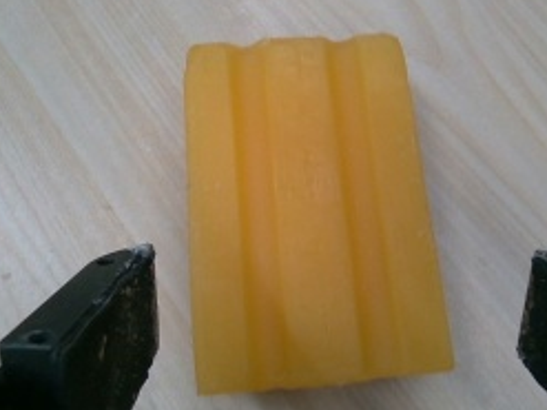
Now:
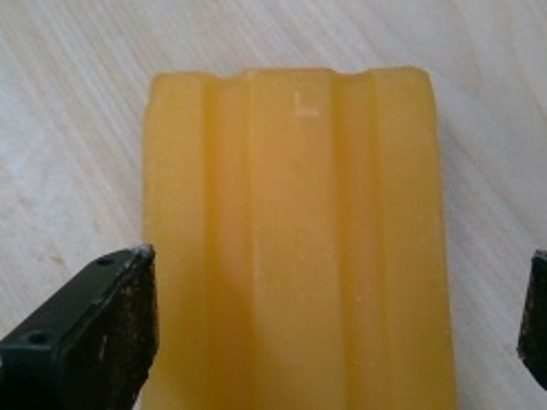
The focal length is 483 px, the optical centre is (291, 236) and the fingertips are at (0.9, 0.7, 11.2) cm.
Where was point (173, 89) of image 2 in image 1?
[205, 58]
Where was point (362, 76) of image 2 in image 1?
[348, 42]
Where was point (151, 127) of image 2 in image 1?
[188, 93]
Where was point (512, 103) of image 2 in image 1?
[468, 73]
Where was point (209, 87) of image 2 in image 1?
[232, 55]
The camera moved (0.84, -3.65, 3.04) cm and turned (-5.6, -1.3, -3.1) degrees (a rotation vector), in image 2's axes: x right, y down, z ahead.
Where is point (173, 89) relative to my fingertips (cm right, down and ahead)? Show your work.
In image 1: (205, 58)
Lens distortion: small
With the camera's turn undone = (205, 58) rotated by (5.6, 1.3, 3.1) degrees = (224, -1)
Shift in y = -1 − 89 = -90 px
Pixels from centre = -1 − 236 = -237 px
Depth = (focal length × move down − pixels from centre × move ahead) / shift = (483 × (-3.65) − (-237) × 3.04) / (-90) = (-1762.95 − (-720.48)) / (-90) = -1042.47 / (-90) = 11.6 cm
Right of the camera = (x − centre x) × depth / focal length = (173 − 291) × 11.6 / 483 = -2.8 cm
Down from the camera = (y − centre y) × depth / focal length = (89 − 236) × 11.6 / 483 = -3.5 cm
Offset = (right, down, depth) − fingertips = (-2.8, -3.5, 11.6) − (0.9, 0.7, 11.2) = (-3.7, -4.2, 0.4) cm
Would the fingertips close on that exact spot? no
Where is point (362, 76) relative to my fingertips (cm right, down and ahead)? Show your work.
In image 1: (348, 42)
Lens distortion: small
With the camera's turn undone = (348, 42) rotated by (5.6, 1.3, 3.1) degrees = (374, -12)
Shift in y = -12 − 76 = -88 px
Pixels from centre = -12 − 236 = -248 px
Depth = (focal length × move down − pixels from centre × move ahead) / shift = (483 × (-3.65) − (-248) × 3.04) / (-88) = (-1762.95 − (-753.92)) / (-88) = -1009.03 / (-88) = 11.5 cm
Right of the camera = (x − centre x) × depth / focal length = (362 − 291) × 11.5 / 483 = 1.7 cm
Down from the camera = (y − centre y) × depth / focal length = (76 − 236) × 11.5 / 483 = -3.8 cm
Offset = (right, down, depth) − fingertips = (1.7, -3.8, 11.5) − (0.9, 0.7, 11.2) = (0.8, -4.5, 0.3) cm
Would the fingertips close on that exact spot? no
